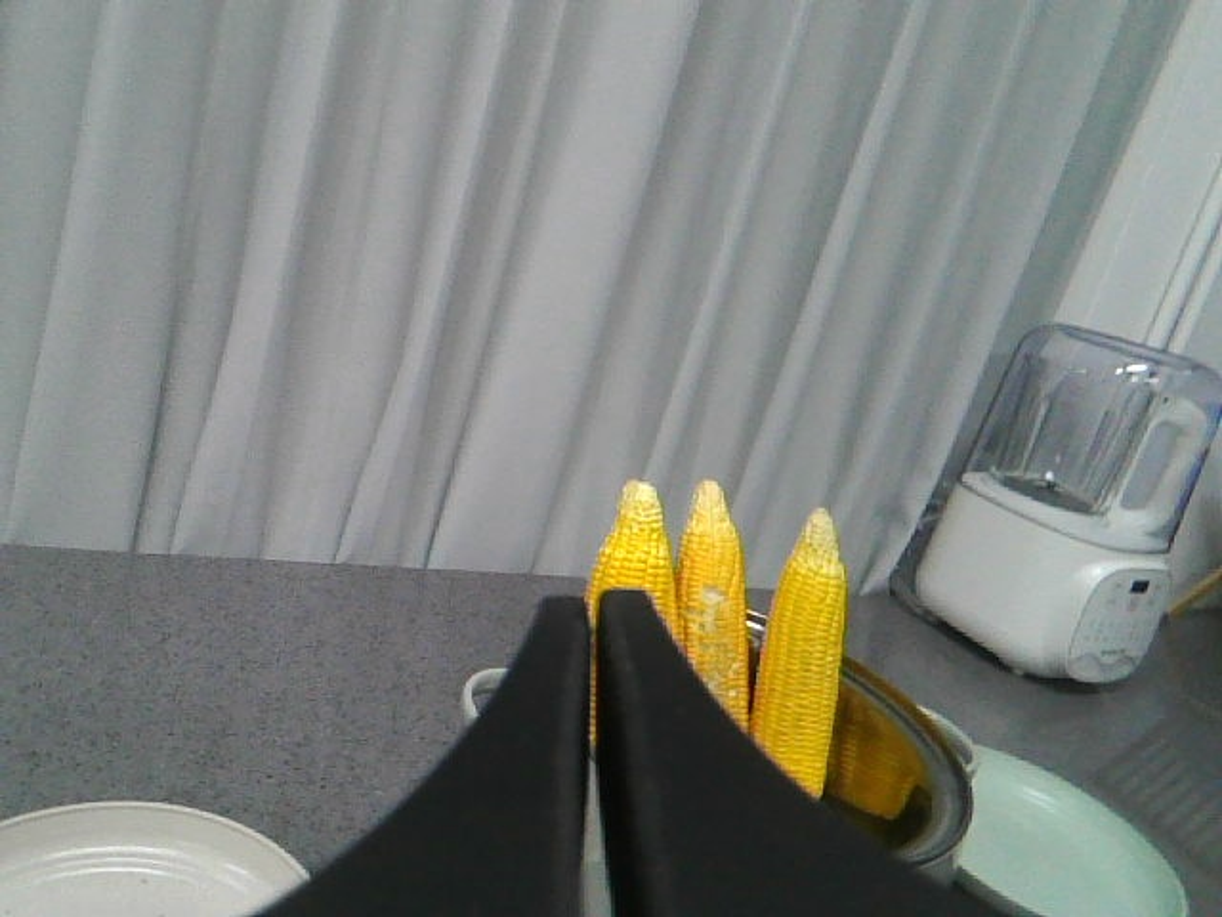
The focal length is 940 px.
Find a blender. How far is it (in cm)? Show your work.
Pixel: (1070, 518)
Opposite edges: (1001, 660), (1157, 350)
Apparent size = √((1157 − 1001)² + (660 − 350)²) = 347 px
True size ≈ 37.1 cm
Depth = focal length × true size / apparent size = 940 × 37.1 / 347 = 100.5 cm
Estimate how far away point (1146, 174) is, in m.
1.078
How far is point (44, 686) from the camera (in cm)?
58.5
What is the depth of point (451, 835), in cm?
6.7
